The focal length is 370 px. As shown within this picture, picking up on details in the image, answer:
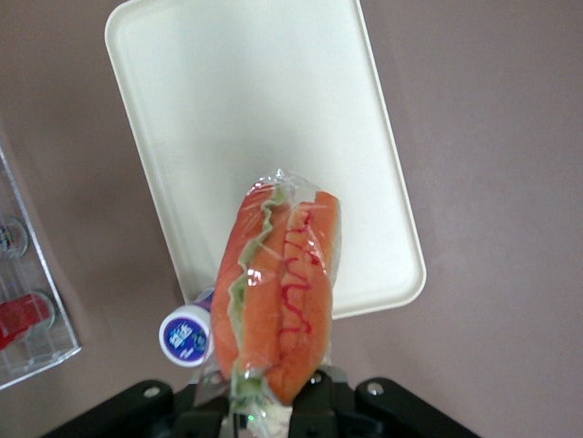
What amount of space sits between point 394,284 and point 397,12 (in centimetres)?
26.8

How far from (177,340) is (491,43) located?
0.41m

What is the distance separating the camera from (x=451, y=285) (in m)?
0.37

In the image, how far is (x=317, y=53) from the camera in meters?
0.36

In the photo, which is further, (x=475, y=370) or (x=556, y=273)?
(x=475, y=370)

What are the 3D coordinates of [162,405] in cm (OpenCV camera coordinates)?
(-3.6, 5.2, 10.2)

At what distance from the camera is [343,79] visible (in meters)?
0.36

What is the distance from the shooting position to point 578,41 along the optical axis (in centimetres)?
32.0

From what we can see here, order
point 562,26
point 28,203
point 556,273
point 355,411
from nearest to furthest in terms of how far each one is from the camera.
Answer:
point 355,411 < point 562,26 < point 556,273 < point 28,203

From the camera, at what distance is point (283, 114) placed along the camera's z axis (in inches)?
14.89

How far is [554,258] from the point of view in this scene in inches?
13.72

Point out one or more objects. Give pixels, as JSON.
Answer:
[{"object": "clear-wrapped orange-and-green-layered sandwich", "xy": [275, 297]}]

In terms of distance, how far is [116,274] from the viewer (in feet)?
1.46

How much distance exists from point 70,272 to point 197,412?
1.473ft

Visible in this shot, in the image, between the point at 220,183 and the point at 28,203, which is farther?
the point at 28,203

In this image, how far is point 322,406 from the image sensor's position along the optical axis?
0.09m

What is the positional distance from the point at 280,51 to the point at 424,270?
0.27m

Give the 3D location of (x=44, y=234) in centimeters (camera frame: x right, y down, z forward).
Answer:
(-30.6, 1.9, 45.5)
